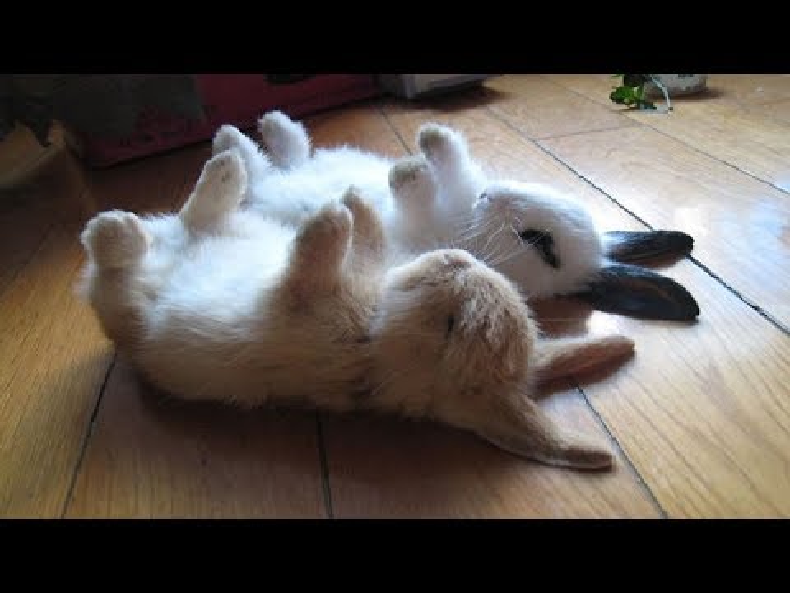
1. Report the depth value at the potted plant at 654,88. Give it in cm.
89.3 cm from the camera.
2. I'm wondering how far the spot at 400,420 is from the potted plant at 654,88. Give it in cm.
Around 57.1 cm.
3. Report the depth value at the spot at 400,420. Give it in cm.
Roughly 44.1 cm.
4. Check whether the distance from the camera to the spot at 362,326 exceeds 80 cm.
Nope.
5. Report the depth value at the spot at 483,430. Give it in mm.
Estimated at 423 mm.
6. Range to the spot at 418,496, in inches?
Its depth is about 15.9 in.
